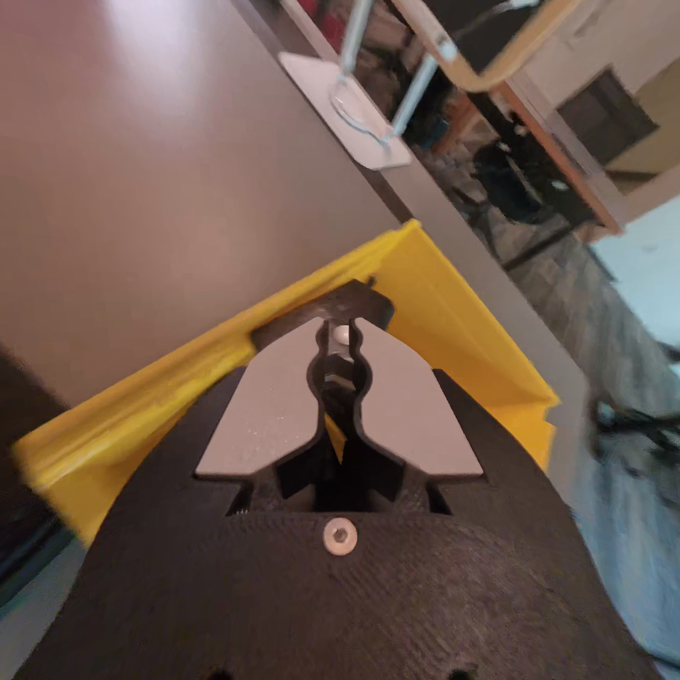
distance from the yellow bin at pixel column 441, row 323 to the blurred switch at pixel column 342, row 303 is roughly 141 mm
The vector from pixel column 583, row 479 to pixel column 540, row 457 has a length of 2055 mm.
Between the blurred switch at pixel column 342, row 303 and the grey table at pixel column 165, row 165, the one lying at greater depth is the grey table.
